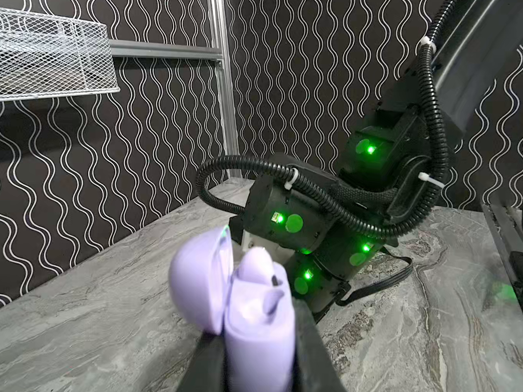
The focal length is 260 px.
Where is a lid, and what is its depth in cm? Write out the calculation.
Position in the image: (201, 267)
Edge pixels: (169, 270), (229, 281)
Size in the image = √((229 - 169)² + (281 - 270)²) = 61 px
Actual size ≈ 1.8 cm
Depth = focal length · actual size / size in the image = 260 · 1.8 / 61 = 7.7 cm
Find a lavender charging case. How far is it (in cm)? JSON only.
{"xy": [232, 302], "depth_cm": 7.6}
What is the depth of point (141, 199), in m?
0.678
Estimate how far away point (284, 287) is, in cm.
8.1
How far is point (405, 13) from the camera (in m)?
0.578
